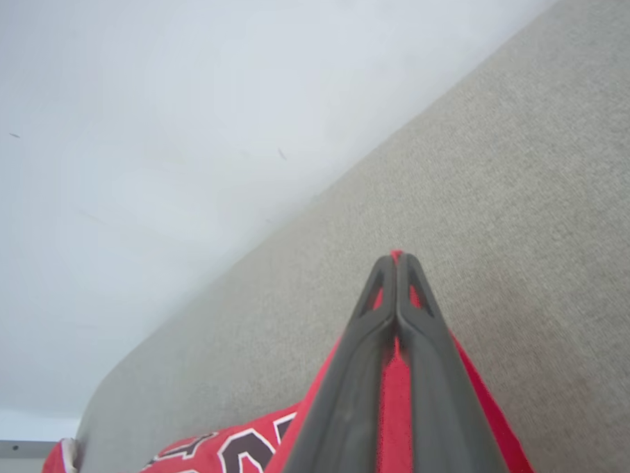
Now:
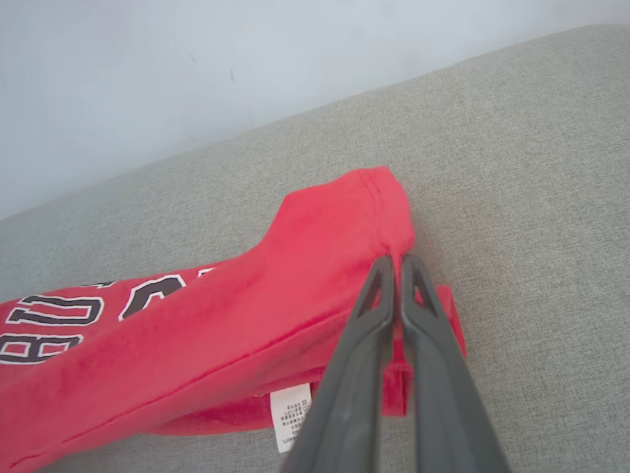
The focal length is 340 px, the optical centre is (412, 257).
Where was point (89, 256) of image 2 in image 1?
[207, 367]
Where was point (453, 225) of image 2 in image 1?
[549, 250]
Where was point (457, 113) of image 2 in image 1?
[509, 113]
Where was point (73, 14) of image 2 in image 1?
[140, 156]
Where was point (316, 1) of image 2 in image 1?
[330, 56]
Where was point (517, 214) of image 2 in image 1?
out of view
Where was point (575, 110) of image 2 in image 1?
out of view
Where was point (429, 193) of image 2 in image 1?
[506, 219]
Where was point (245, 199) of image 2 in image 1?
[320, 278]
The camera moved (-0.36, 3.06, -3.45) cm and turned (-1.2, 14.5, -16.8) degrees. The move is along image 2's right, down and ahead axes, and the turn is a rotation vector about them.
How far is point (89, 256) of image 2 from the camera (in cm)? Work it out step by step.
In image 1: (207, 367)
Lens distortion: too large to triangulate
Estimated depth ≈ 31.8 cm
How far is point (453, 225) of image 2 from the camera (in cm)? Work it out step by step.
In image 1: (549, 250)
Lens distortion: small
With the camera's turn undone = (549, 250) rotated by (1.2, -14.5, 16.8) degrees = (455, 269)
Shift in y = 269 - 225 = 44 px
Pixels from centre = 269 - 257 = 12 px
Depth = (focal length · move down - pixels from centre · move ahead) / shift = (340 · 3.06 - 12 · (-3.45)) / 44 = (1040.4 - (-41.4)) / 44 = 1081.8 / 44 = 24.6 cm
